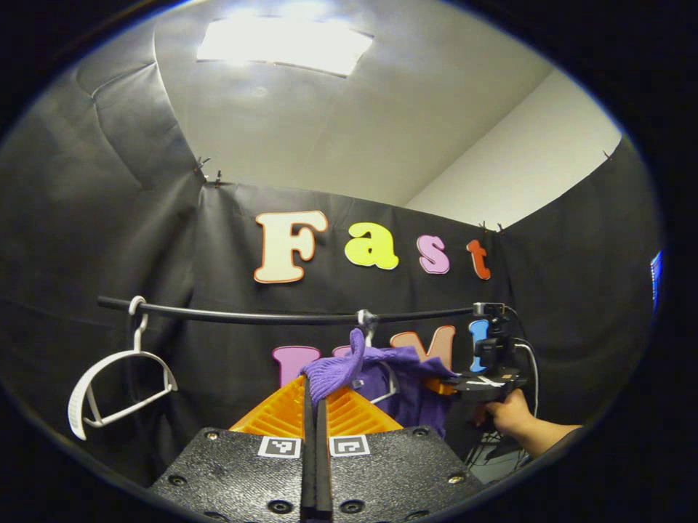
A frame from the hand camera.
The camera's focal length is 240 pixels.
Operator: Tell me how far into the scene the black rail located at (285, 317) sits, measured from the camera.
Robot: Roughly 0.302 m.
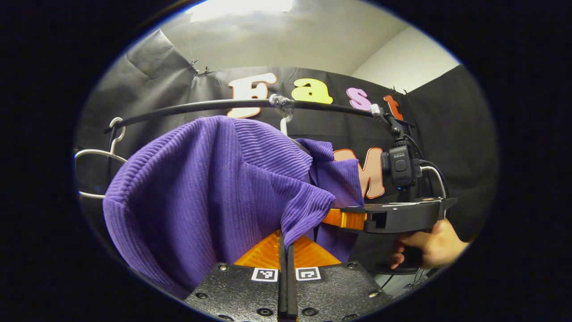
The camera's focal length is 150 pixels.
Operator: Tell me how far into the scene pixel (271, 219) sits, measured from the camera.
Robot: Roughly 0.121 m.
